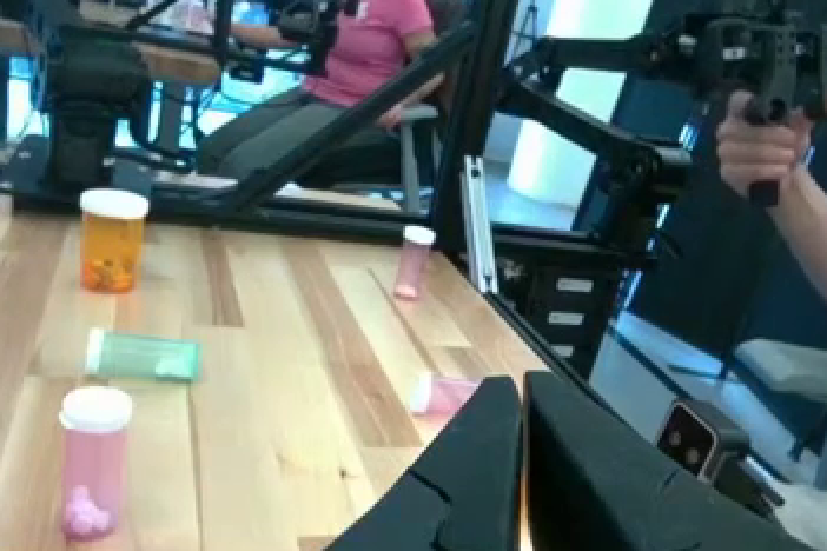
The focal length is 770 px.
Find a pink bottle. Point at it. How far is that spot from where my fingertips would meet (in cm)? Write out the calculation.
Where the fingertips would meet: at (517, 409), depth ≈ 11.0 cm
Pink bottle: at (95, 406), depth ≈ 31.6 cm
Forward = object depth − fingertip depth = 31.6 − 11.0 = 20.6 cm
Right of the fingertips ≈ -15.6 cm
Down from the fingertips ≈ 3.5 cm
Straight-line distance = √(forward² + right² + down²) = √(20.6² + (-15.6)² + 3.5²) = 26.1 cm
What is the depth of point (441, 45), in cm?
75.6
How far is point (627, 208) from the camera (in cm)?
90.8
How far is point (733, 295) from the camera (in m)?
2.934
